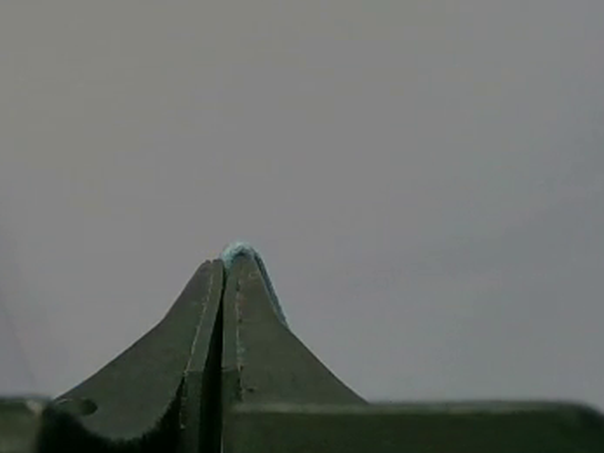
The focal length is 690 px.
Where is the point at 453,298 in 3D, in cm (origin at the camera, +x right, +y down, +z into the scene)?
(16.8, 8.0, 79.0)

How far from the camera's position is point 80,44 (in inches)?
34.27

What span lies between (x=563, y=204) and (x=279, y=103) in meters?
0.323

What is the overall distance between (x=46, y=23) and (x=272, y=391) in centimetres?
91.7

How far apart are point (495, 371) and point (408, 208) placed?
0.212 meters

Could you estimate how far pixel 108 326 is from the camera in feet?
3.312

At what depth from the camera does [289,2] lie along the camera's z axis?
747mm

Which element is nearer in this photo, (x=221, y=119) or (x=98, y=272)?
(x=221, y=119)

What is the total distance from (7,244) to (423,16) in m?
0.717

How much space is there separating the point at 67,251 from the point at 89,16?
0.347 metres

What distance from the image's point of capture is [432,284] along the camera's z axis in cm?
79.3

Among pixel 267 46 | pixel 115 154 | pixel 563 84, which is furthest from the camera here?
pixel 115 154

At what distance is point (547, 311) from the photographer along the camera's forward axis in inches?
29.78

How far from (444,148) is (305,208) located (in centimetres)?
18.0

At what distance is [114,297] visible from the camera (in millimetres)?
988

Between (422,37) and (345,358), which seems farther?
(345,358)

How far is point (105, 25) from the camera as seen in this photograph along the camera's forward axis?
84.7cm

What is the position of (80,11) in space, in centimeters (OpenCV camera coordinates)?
(-28.5, -27.7, 85.4)

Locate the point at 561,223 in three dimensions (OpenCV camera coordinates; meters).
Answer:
(0.263, -0.003, 0.719)

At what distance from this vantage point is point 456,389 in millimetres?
830

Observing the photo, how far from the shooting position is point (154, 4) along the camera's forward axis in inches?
31.94

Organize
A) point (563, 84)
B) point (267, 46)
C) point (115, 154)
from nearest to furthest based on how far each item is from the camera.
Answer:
point (563, 84) → point (267, 46) → point (115, 154)

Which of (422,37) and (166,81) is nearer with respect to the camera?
(422,37)
